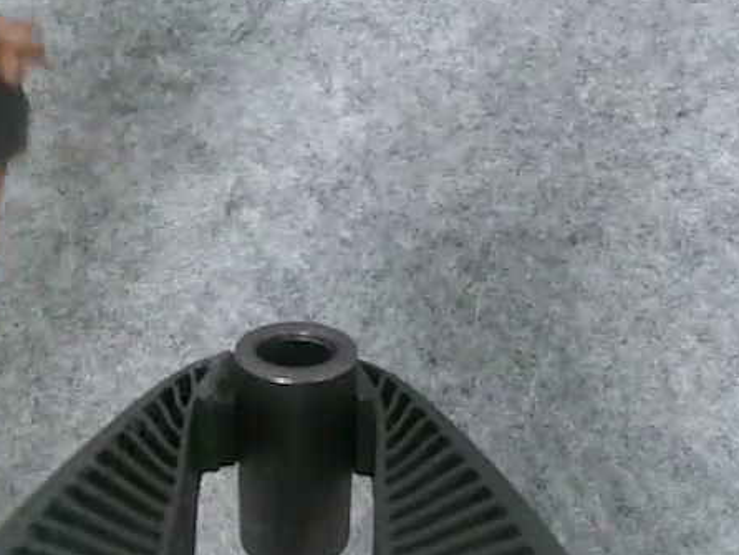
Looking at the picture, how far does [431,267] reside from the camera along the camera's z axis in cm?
23.5

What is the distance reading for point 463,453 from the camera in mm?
103

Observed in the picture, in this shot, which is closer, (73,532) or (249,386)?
(73,532)

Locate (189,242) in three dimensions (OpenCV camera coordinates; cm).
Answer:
(-6.0, -1.2, 24.6)

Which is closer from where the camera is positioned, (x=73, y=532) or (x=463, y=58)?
(x=73, y=532)

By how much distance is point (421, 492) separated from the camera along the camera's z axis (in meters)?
0.097

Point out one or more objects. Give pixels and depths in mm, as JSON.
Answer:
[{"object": "black sleeve", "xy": [294, 494], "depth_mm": 116}]

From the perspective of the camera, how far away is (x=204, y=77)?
0.869 feet

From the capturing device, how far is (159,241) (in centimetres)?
24.7

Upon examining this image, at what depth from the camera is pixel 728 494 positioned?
0.209m

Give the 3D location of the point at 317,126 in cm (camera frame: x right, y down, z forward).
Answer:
(-1.8, -5.2, 25.5)

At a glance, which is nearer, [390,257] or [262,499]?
[262,499]

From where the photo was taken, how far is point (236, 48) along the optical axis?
26.7cm

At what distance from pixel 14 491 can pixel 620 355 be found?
0.185 metres

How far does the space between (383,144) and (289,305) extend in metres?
0.063

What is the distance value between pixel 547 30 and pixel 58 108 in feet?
0.578

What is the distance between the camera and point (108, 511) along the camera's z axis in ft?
0.287

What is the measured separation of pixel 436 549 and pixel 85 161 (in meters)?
0.215
